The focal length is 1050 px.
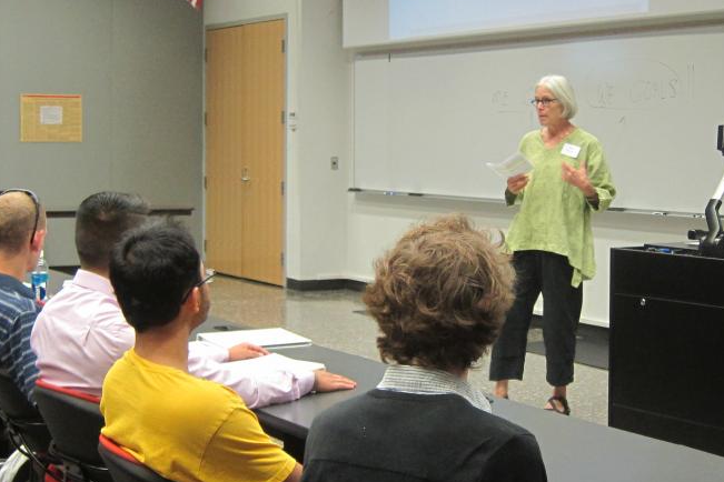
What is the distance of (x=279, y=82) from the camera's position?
9030 mm

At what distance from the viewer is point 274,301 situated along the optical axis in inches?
331

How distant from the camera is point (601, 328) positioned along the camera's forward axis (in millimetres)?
6510

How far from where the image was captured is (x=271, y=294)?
28.9 ft

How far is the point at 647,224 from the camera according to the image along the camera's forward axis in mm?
6168

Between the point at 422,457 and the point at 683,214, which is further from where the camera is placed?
the point at 683,214

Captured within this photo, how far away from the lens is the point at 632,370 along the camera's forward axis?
169 inches

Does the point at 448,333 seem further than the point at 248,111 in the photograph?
No

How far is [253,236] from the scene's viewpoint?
9.62 metres

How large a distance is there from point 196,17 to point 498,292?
926 centimetres

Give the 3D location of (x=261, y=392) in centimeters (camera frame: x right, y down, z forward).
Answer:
(-22, 33, 234)

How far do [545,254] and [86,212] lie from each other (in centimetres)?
250

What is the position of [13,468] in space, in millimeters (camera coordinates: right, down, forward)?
(-935, 611, 2906)

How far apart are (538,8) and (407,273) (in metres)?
5.35

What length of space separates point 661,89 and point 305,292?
3843mm

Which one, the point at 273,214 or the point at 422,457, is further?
the point at 273,214

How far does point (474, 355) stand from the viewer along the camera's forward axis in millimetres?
1571

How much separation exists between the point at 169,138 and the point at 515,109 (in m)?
4.42

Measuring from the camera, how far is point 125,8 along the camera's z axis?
10049 millimetres

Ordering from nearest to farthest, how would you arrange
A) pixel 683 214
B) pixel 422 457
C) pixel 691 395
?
1. pixel 422 457
2. pixel 691 395
3. pixel 683 214

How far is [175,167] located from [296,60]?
2.21m

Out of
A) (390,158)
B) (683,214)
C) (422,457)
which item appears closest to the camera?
(422,457)

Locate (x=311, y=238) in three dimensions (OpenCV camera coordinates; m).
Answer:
(-0.42, -0.02, 8.83)
